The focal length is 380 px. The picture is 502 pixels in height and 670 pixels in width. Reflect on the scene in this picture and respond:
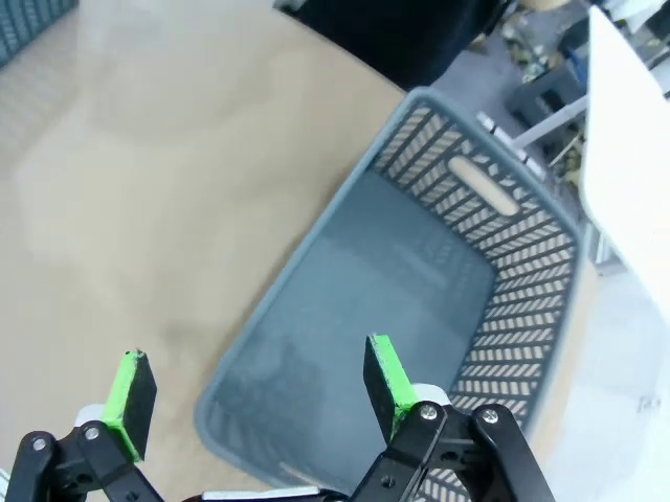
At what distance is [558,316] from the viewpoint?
0.29 m

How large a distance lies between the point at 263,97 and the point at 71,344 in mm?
305

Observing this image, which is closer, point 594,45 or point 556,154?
point 594,45

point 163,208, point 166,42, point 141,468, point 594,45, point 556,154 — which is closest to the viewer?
point 141,468

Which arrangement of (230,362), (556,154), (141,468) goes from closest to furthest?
(230,362) < (141,468) < (556,154)

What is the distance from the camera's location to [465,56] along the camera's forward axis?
1900 mm

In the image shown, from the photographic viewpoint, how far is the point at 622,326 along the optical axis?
53.59 inches

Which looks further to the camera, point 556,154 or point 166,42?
point 556,154

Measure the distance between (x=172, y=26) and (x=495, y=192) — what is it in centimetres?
40.4

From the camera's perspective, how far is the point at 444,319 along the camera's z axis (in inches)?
14.79

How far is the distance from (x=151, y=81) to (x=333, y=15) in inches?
11.48

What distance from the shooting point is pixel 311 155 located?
1.231 feet

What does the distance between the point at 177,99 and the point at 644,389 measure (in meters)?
1.70

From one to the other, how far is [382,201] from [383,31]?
0.28 metres

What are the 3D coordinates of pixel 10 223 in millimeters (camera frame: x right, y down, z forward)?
(-301, -32, 260)

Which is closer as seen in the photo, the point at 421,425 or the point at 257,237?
the point at 421,425

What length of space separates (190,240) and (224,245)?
0.03m

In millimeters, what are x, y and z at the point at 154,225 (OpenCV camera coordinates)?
(-158, -29, 308)

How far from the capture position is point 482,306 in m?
0.40

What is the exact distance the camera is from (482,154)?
0.31 meters

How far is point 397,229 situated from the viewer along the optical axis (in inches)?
15.13

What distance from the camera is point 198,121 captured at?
34.4 cm

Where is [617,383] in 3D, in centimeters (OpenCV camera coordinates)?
(118.7, 52.7, 121.8)
